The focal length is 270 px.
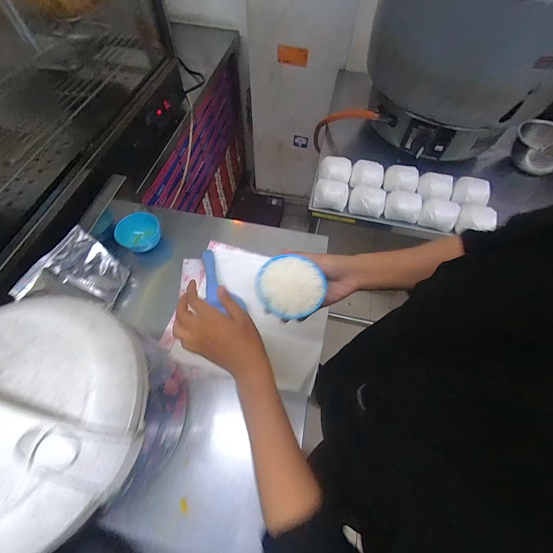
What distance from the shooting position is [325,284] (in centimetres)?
35.3

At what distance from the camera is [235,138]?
1.459 metres

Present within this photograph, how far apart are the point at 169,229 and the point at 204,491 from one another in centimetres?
54.4

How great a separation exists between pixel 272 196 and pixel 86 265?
1286 mm

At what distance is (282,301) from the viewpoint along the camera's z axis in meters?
0.344

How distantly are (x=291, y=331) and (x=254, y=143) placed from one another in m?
1.287

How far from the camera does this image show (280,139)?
1398 mm

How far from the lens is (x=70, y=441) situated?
0.737 ft

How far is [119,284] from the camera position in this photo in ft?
1.775

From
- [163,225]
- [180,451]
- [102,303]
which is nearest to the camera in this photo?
[180,451]

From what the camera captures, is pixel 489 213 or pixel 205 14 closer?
pixel 489 213

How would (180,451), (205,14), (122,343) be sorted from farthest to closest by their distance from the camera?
(205,14)
(180,451)
(122,343)

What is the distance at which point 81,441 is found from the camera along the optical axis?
22.9 centimetres

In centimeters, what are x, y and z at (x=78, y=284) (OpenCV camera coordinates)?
(-36.0, 1.4, 48.5)

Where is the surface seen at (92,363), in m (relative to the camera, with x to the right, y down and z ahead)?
(-0.189, 0.089, 0.273)

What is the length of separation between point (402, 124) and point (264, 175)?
100.5cm

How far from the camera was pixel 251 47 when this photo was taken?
1016mm

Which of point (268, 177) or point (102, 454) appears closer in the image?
point (102, 454)

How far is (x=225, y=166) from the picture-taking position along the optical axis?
58.63 inches

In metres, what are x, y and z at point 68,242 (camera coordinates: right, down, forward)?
(-0.367, -0.061, 0.470)

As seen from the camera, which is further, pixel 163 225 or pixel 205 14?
pixel 205 14

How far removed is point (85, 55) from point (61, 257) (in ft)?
2.254

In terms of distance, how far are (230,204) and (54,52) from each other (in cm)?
107.9
